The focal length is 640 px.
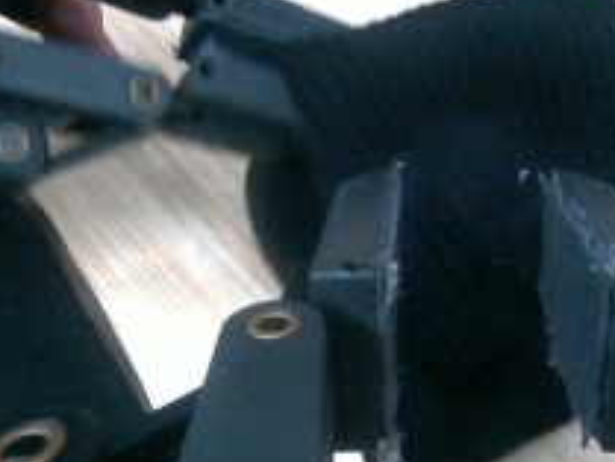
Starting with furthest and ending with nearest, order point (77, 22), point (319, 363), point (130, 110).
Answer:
point (77, 22)
point (130, 110)
point (319, 363)

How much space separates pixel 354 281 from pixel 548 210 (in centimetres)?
3.7

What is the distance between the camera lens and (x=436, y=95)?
0.118m

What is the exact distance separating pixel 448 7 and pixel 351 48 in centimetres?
2.1

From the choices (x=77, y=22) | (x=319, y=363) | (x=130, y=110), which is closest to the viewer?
(x=319, y=363)

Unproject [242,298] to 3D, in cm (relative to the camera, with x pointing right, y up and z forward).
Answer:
(-1.5, -1.6, 16.3)

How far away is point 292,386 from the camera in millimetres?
63

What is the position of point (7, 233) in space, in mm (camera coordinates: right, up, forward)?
(-78, 0, 183)

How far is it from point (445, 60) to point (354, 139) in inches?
0.90

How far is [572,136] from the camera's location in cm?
11.8

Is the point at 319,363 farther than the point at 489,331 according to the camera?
No

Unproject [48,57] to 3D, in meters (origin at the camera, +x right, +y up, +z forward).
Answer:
(-0.041, 0.028, 0.110)

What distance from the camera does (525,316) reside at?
0.400 feet

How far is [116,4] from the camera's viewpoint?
13.3cm

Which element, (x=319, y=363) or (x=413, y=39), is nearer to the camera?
(x=319, y=363)

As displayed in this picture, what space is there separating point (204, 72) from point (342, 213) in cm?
4.9

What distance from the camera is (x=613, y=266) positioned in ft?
0.228

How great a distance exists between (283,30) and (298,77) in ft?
0.049

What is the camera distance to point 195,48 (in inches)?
5.11

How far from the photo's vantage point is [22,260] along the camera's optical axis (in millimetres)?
179

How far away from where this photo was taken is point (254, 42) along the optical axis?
0.128 metres
